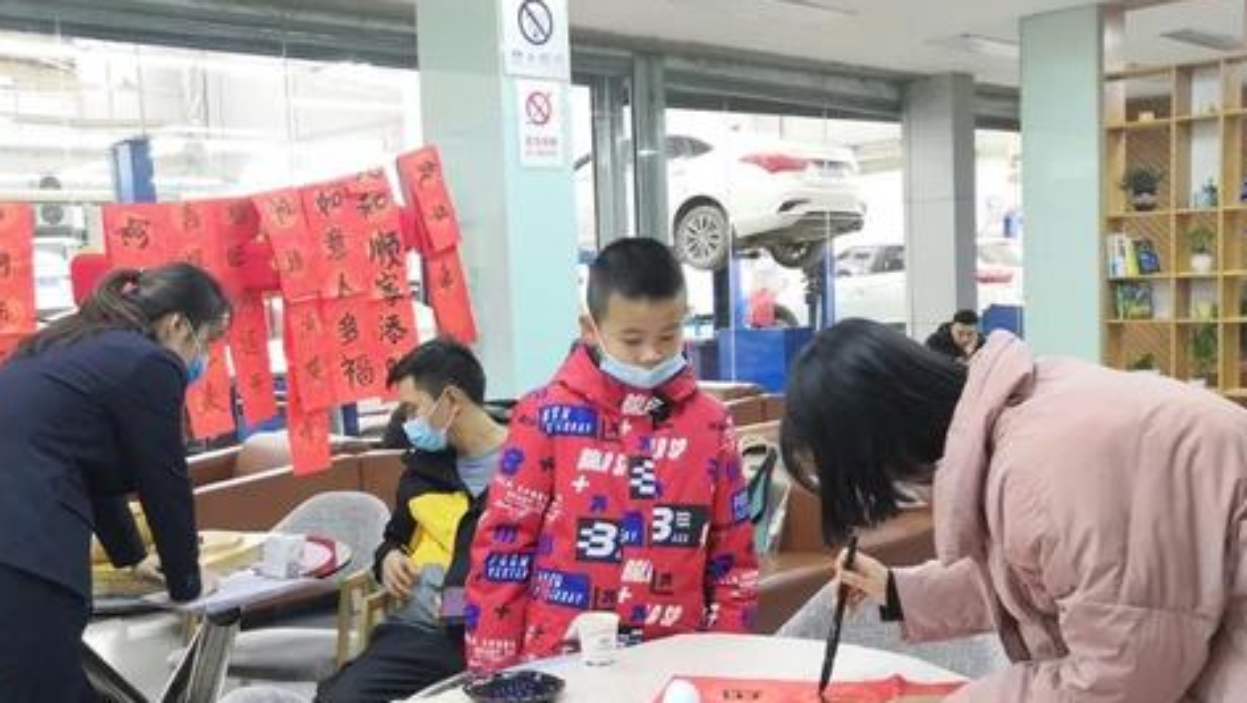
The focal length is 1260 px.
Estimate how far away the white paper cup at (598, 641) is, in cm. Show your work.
Edge pixels: (595, 611), (595, 665)
Physical span ≈ 8.8 cm
Span in pixels = 665 − 611 = 54 px
Distance = focal length × physical span / span in pixels = 1260 × 8.8 / 54 = 205.3 cm
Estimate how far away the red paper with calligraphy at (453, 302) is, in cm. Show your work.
Edge pixels: (447, 248), (465, 344)
Physical span ≈ 37.7 cm
Span in pixels = √((465 − 447)² + (344 − 248)²) = 98 px
Distance = focal length × physical span / span in pixels = 1260 × 37.7 / 98 = 484.7 cm
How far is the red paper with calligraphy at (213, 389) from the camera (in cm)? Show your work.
Edge pixels: (209, 346), (217, 440)
Physical span ≈ 35.7 cm
Span in pixels = √((217 − 209)² + (440 − 346)²) = 94 px
Distance = focal length × physical span / span in pixels = 1260 × 35.7 / 94 = 478.5 cm
